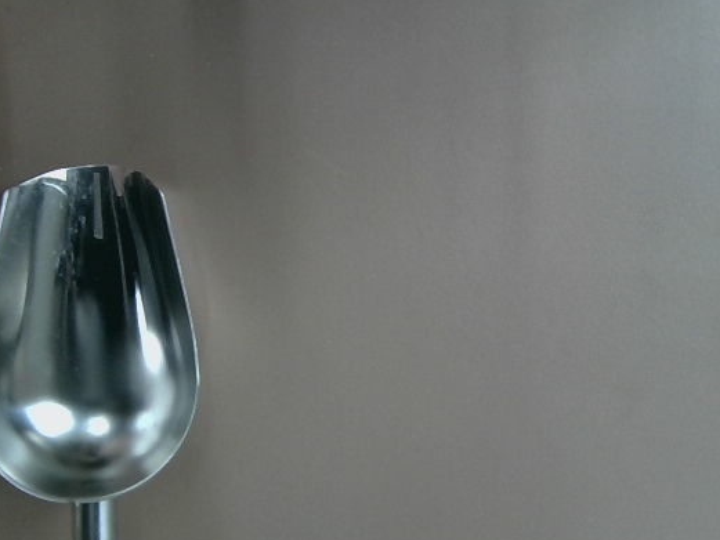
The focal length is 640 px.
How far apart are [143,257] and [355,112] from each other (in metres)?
0.122

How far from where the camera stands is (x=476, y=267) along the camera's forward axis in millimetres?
325

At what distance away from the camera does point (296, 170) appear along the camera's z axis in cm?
31.0

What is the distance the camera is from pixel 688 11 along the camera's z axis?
319mm

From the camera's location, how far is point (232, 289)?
1.031 feet

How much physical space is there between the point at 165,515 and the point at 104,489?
2.42 inches

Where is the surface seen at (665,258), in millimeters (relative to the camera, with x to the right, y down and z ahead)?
(158, -6, 334)

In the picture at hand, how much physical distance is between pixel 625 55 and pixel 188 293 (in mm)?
245

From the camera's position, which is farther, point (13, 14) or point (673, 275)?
point (673, 275)

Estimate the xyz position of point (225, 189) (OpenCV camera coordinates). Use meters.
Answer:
(-0.065, -0.039, 0.307)

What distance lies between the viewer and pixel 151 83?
29.8 centimetres

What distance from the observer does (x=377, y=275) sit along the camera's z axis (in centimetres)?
32.0

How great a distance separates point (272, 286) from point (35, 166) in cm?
12.5

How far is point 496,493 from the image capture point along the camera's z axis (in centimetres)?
34.2

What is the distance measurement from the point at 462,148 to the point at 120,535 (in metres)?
0.261

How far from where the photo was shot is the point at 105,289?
291mm

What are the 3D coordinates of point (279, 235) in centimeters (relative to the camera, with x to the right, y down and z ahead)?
(-3.9, -1.7, 31.3)

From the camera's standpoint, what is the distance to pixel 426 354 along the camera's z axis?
32.8 cm

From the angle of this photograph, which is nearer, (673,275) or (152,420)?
(152,420)

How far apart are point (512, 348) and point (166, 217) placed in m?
0.184
